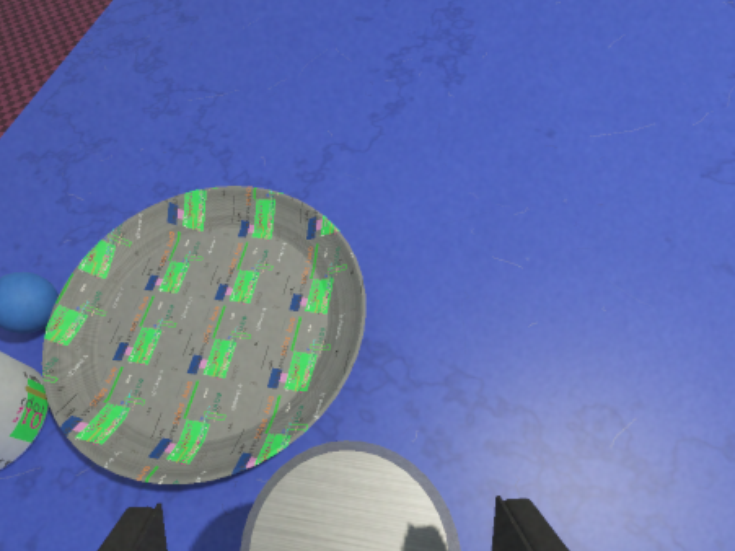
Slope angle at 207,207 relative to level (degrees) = 36
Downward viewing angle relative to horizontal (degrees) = 58
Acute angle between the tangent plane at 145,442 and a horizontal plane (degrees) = 33
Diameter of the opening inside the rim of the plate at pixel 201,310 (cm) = 21.0
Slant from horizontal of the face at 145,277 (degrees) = 0
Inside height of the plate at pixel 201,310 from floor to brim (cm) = 1.8
